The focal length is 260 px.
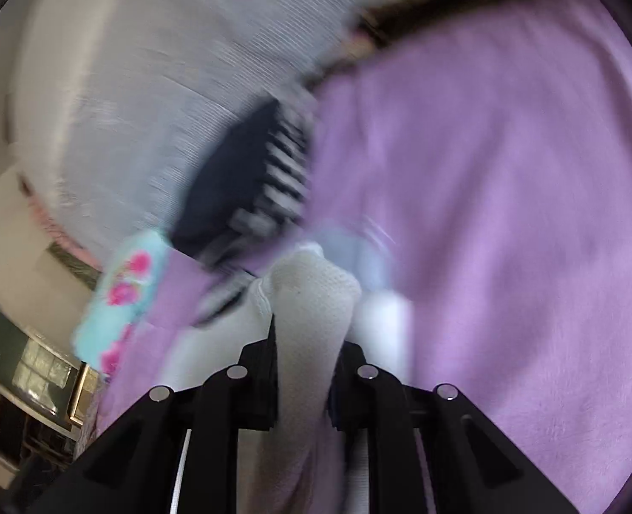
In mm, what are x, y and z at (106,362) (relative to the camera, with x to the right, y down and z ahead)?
(-504, 259, 440)

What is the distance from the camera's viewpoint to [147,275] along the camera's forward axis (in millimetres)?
585

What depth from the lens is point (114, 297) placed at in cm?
51.4

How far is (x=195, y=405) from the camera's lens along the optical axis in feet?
0.22

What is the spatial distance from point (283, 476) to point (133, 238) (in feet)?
2.82

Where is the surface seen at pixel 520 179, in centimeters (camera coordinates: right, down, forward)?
(10.8, -4.0, 10.1)

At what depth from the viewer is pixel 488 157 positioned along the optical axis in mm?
123

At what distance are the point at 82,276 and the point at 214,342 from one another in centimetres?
196.3

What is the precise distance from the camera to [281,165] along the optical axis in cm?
27.2

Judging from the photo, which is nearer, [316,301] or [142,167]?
[316,301]

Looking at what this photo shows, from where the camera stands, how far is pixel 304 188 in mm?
272

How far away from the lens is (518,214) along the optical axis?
96 mm

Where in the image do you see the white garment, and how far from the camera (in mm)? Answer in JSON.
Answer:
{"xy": [311, 301], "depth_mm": 99}

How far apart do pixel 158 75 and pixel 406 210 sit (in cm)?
63.5

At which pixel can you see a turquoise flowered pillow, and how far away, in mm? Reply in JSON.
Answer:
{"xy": [124, 293], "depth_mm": 525}

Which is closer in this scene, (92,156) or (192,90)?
(192,90)

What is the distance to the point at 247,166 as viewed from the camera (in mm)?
252

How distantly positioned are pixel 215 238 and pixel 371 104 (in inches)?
9.22

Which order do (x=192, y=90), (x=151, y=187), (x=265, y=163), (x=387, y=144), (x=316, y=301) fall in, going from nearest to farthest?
(x=316, y=301) → (x=387, y=144) → (x=265, y=163) → (x=192, y=90) → (x=151, y=187)
